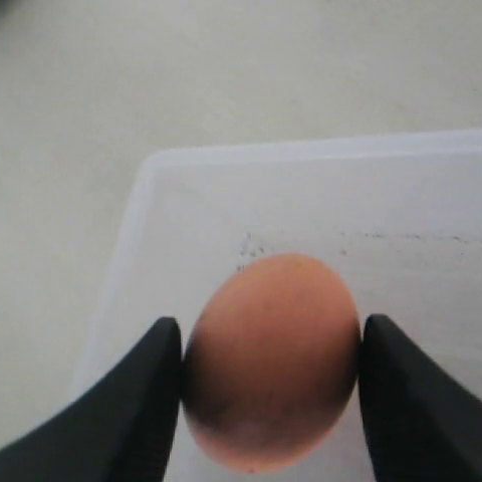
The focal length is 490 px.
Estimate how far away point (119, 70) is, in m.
0.291
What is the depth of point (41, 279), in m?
0.250
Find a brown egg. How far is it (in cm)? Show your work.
Location: (270, 358)
Edge pixels: (186, 353), (356, 372)
Apparent size = sqrt((356 - 186)^2 + (372 - 353)^2) = 171 px
Actual size: about 3.8 cm
Depth = focal length * actual size / apparent size = 490 * 3.8 / 171 = 10.9 cm
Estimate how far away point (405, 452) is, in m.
0.086
